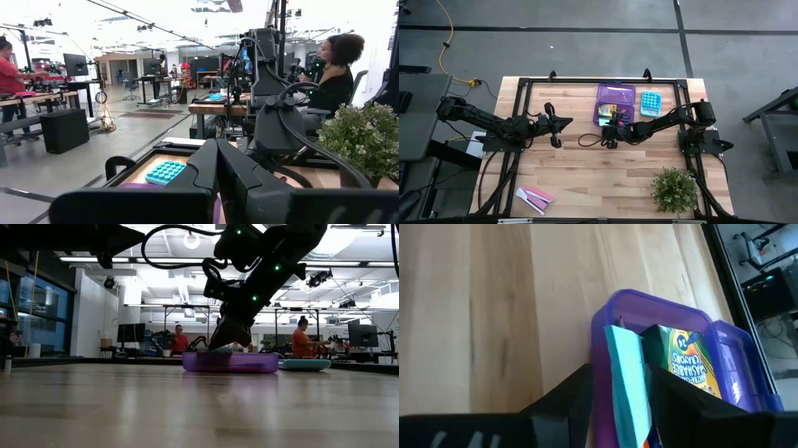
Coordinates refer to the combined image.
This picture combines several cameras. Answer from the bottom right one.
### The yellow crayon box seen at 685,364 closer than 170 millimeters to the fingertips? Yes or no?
yes

